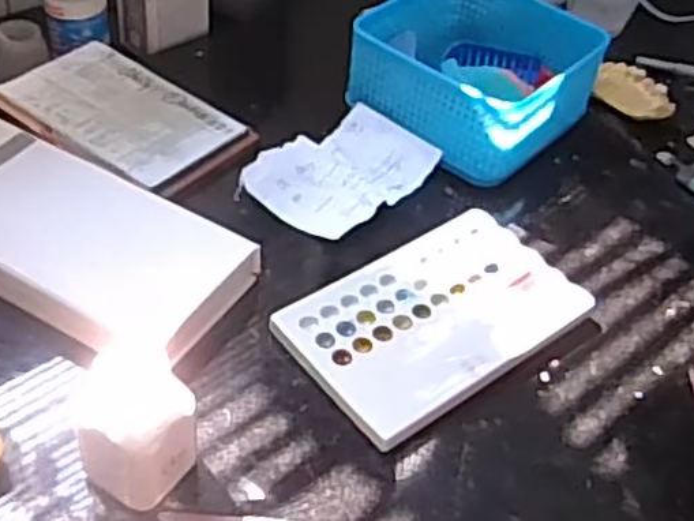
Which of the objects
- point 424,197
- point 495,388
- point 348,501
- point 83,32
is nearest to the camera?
point 348,501

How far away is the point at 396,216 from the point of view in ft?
1.827

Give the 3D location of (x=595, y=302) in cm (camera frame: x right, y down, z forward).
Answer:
(13.8, 2.3, 50.7)

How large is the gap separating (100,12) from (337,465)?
397mm

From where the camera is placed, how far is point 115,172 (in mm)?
537

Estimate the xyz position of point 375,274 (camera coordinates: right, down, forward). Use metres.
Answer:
(0.016, 0.008, 0.505)

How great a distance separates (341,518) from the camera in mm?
408

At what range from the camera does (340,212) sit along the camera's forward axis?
1.809 feet

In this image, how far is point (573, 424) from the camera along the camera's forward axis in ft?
1.511

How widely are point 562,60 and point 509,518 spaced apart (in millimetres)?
354

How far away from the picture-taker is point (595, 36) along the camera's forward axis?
2.060 feet

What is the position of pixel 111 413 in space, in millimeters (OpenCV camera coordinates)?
(-99, 64, 378)

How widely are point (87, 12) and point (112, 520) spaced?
0.394 meters

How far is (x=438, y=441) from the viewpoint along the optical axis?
1.445 ft

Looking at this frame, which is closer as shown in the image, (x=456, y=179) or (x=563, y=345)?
(x=563, y=345)

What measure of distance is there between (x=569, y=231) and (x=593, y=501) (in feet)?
0.636

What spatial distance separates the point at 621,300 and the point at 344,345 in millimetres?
172

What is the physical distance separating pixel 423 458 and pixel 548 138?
273 mm

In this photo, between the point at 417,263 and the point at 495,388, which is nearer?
the point at 495,388

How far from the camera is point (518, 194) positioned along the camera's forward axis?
0.600 m

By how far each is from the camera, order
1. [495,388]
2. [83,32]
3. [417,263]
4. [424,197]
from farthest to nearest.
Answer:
[83,32]
[424,197]
[417,263]
[495,388]

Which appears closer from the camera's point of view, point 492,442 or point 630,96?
point 492,442

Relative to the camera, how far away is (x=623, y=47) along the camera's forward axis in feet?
2.616
